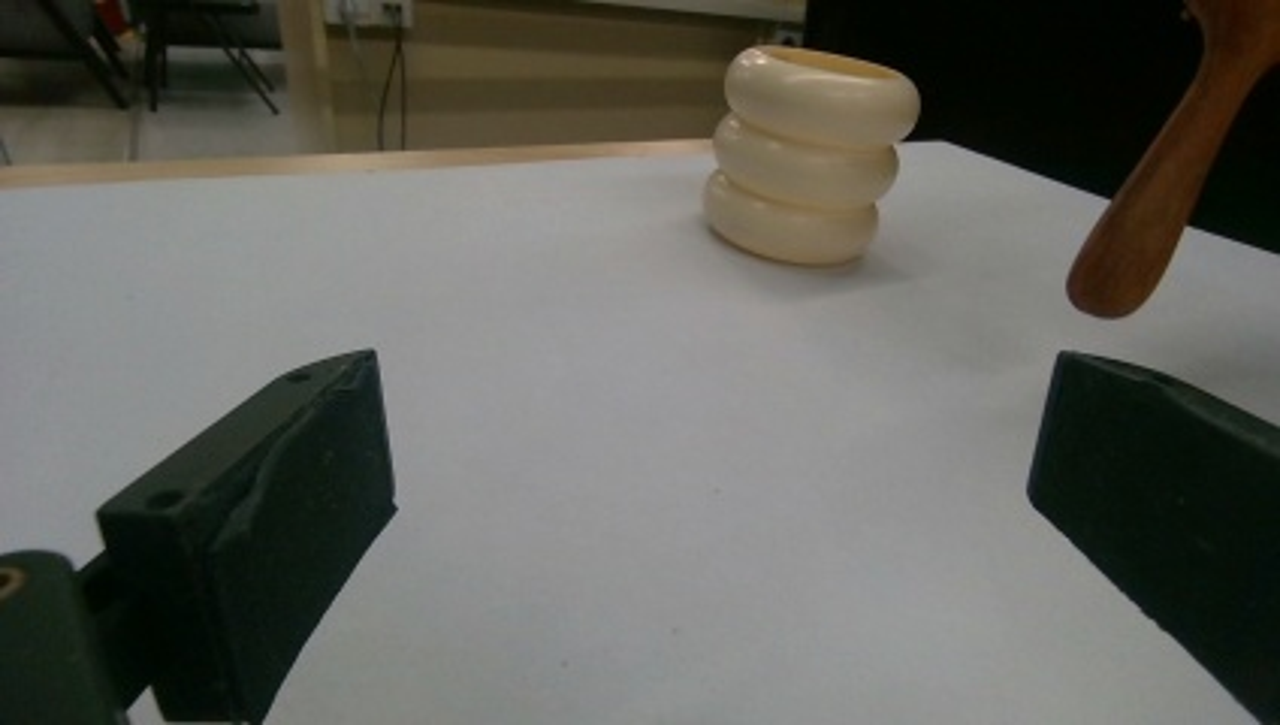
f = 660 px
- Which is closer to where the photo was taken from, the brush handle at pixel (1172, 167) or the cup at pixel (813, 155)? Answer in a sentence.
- Checking the brush handle at pixel (1172, 167) against the cup at pixel (813, 155), the one with less depth is the brush handle.
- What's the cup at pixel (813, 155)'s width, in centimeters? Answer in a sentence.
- The width across the cup at pixel (813, 155) works out to 10.0 cm.
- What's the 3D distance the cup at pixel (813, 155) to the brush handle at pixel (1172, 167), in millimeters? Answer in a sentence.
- The segment joining the cup at pixel (813, 155) and the brush handle at pixel (1172, 167) has a length of 147 mm.
